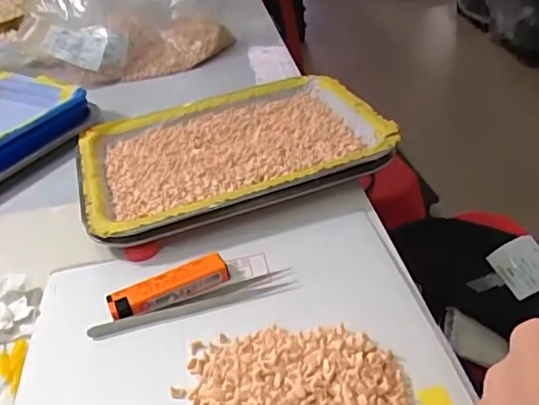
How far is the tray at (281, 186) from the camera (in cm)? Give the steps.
Edge pixels: (80, 204), (399, 127)
Actual size across the view ≈ 29.2 cm
Size in the image = sqrt((399 - 80)^2 + (204 - 127)^2) = 328 px
Focal length ≈ 560 px
Distance from the camera = focal length * actual size / size in the image = 560 * 29.2 / 328 = 49.9 cm
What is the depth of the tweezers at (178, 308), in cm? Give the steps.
Edge pixels: (89, 337), (292, 273)
Actual size across the view ≈ 13.9 cm
Size in the image = sqrt((292 - 89)^2 + (337 - 273)^2) = 213 px
Distance from the camera = focal length * actual size / size in the image = 560 * 13.9 / 213 = 36.5 cm
